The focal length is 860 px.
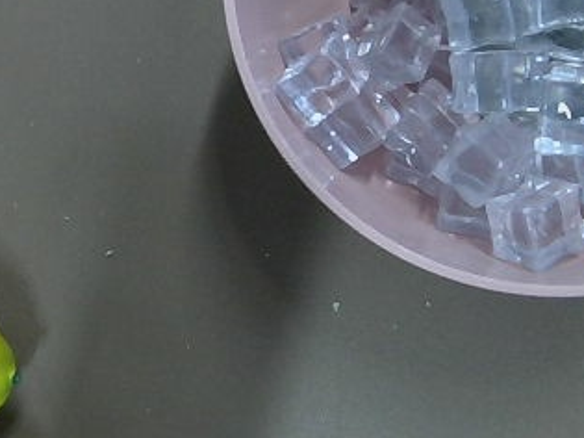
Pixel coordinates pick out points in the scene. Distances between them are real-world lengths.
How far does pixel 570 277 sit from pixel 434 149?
0.202 feet

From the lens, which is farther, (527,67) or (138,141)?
(138,141)

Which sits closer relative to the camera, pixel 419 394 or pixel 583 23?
pixel 583 23

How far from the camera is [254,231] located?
36.2 centimetres

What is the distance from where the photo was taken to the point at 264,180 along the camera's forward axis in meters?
0.36

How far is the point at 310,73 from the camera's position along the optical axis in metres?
0.29

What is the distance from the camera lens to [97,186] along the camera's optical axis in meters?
0.36

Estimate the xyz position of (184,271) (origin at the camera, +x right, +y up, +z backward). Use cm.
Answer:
(-4.6, -2.2, -36.4)

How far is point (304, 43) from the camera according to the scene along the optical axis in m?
0.30

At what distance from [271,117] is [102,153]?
0.12 m

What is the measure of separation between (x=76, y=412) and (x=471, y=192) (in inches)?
7.69

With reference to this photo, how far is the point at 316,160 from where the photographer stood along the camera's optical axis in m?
0.29

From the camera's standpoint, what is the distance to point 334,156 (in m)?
0.30

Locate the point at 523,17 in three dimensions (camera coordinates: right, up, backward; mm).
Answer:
(72, 63, -266)

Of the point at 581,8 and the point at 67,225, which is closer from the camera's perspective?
the point at 581,8

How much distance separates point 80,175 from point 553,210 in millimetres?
196

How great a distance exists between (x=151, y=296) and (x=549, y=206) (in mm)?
171

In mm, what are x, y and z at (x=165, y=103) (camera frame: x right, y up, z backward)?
(-54, 50, -362)

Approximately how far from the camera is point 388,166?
30.9 centimetres

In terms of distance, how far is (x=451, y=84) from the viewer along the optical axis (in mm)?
297

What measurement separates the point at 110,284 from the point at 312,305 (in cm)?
8.7
